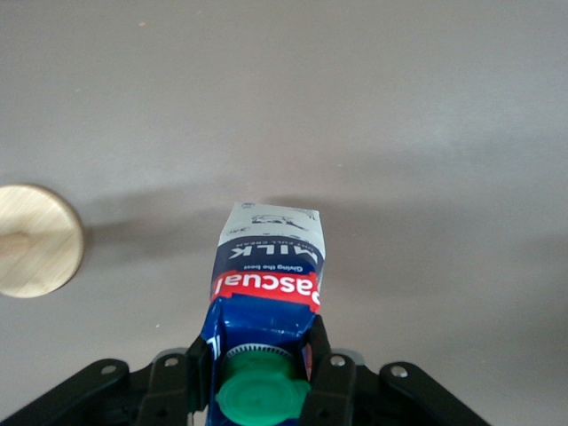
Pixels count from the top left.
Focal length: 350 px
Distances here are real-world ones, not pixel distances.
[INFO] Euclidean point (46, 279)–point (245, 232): 32 cm
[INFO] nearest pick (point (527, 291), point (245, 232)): point (245, 232)
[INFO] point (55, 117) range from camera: 37 cm
